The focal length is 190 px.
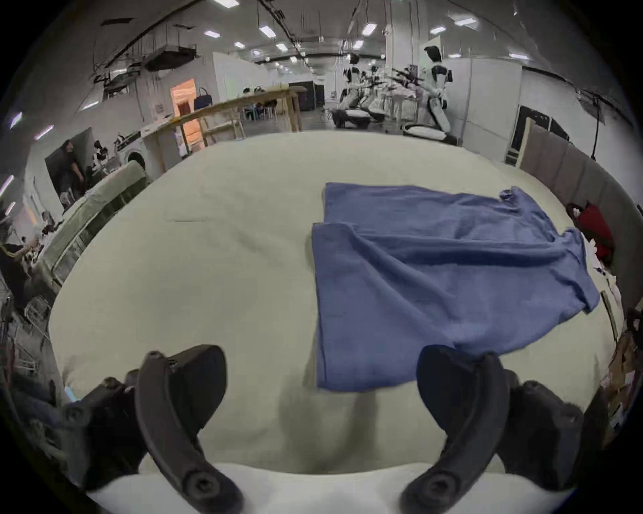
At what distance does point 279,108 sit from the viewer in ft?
18.086

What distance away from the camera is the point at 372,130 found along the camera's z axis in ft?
9.707

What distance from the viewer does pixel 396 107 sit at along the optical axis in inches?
114.31

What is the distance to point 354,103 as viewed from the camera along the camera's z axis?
2964 millimetres

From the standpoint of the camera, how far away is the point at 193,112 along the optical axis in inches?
44.28

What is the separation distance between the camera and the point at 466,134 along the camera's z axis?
2.073 m

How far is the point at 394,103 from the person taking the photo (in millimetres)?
2841

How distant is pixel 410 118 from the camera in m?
3.622

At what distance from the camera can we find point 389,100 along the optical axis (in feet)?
10.056

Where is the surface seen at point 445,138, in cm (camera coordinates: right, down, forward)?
(149.9, -145.2, 168.1)

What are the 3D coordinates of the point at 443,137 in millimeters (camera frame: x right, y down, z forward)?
(1474, -1459, 1679)
